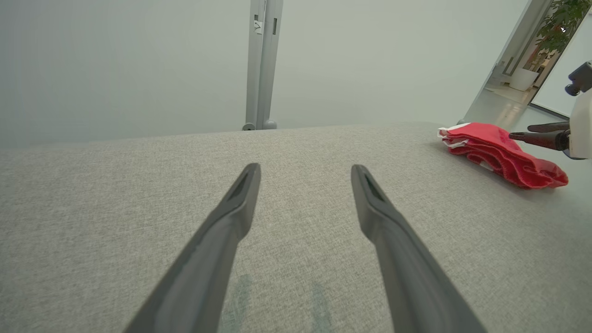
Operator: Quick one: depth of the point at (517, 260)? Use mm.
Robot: It's 198 millimeters away.
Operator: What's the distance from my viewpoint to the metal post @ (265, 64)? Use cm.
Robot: Around 58.0 centimeters.
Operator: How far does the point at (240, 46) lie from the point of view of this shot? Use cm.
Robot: The camera is 52.5 centimeters from the point at (240, 46).
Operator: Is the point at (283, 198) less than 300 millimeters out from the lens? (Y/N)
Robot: Y
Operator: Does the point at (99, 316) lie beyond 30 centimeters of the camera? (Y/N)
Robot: N
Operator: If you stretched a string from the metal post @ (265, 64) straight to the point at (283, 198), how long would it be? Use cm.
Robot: Somewhere around 46.7 centimeters.
